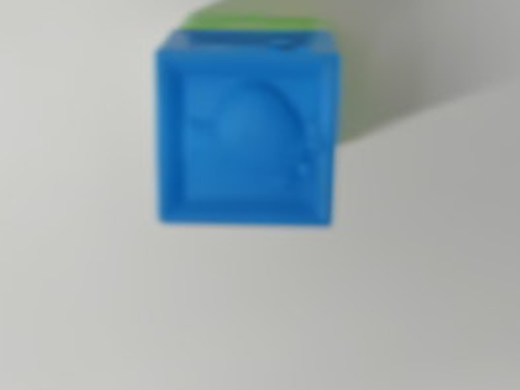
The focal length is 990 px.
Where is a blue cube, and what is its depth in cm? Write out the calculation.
Pixel: (247, 97)
Edge pixels: (158, 127), (337, 127)
Size in the image = 337 - 158 = 179 px
Physical size ≈ 5.3 cm
Distance = focal length × physical size / size in the image = 990 × 5.3 / 179 = 29.3 cm
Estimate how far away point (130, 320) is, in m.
0.421
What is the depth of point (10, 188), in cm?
40.5
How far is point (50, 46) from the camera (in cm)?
38.8
